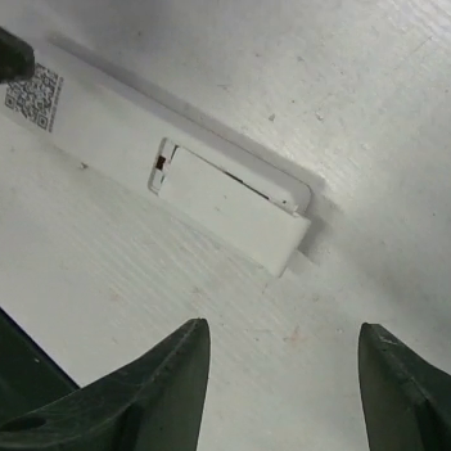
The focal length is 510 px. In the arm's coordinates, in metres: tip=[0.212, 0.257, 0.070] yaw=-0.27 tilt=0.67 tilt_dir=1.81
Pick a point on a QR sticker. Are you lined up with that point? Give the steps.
QR sticker: at (32, 98)
Where the gripper would land if it went straight down: (343, 270)
Gap right in the image ~ -0.135 m
Gap up in the image ~ 0.068 m
Image right, in the arm's axes = (cos(yaw), sin(yaw)) = (cos(-0.27), sin(-0.27)) = (0.964, -0.267)
Image up, in the arm's axes = (-sin(yaw), cos(yaw)) = (0.267, 0.964)
Move = gap right * image right + gap up * image up = -0.135 * (0.964, -0.267) + 0.068 * (0.267, 0.964) = (-0.112, 0.102) m
Goal = tip + move = (0.212, 0.257) + (-0.112, 0.102) = (0.100, 0.359) m
Length of the move = sqrt((-0.112)**2 + 0.102**2) = 0.151 m
Lined up (within 0.02 m)? 0.151 >= 0.02, so no
